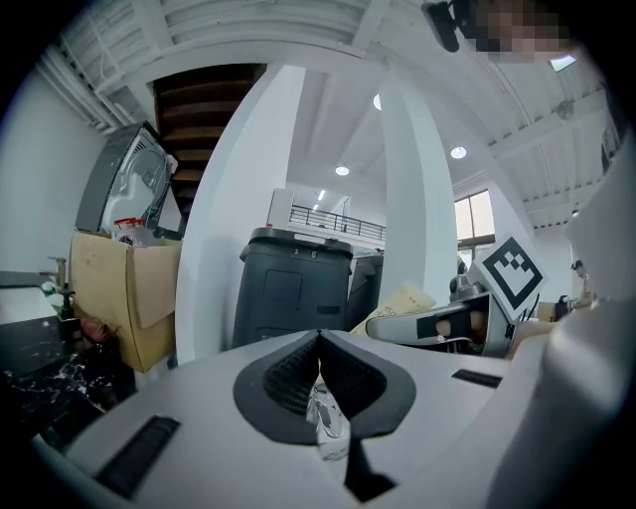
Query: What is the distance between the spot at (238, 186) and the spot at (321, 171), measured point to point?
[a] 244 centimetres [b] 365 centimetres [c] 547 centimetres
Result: [c] 547 centimetres
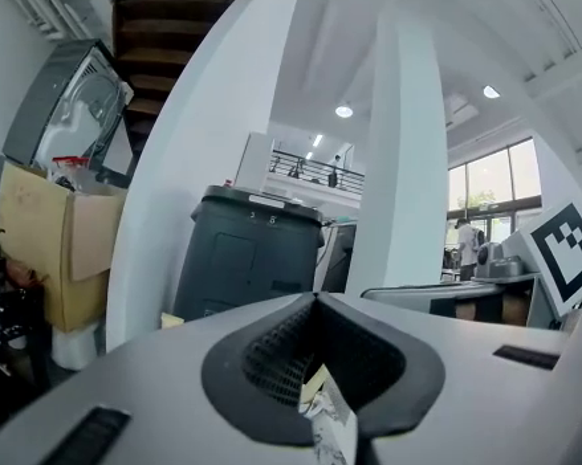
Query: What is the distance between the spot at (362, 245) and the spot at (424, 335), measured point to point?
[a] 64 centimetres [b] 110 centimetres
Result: [a] 64 centimetres
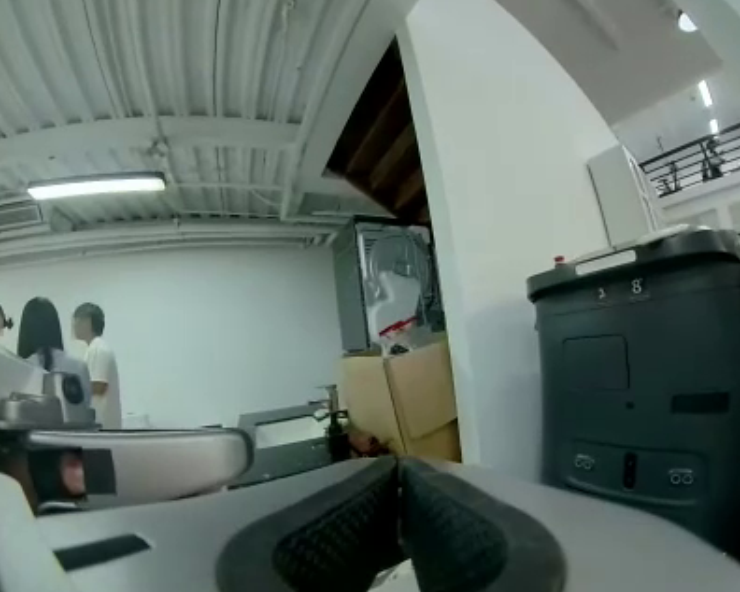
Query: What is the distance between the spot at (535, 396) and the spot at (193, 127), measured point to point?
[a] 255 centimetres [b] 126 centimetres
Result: [a] 255 centimetres
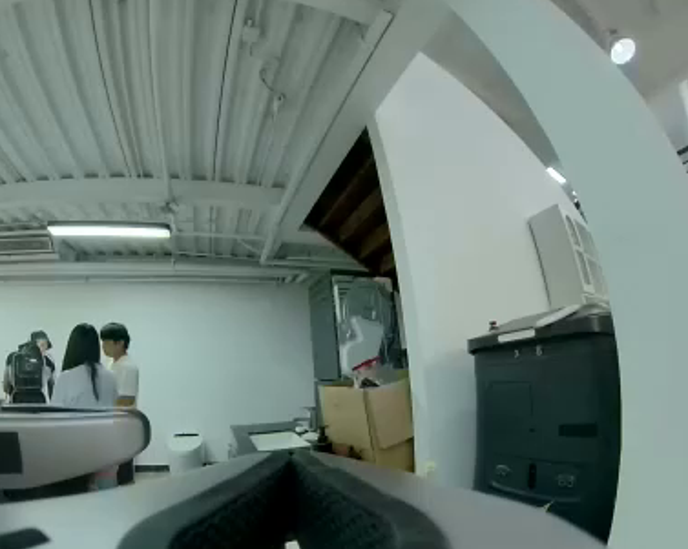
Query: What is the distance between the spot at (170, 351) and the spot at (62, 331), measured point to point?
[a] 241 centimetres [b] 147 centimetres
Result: [b] 147 centimetres
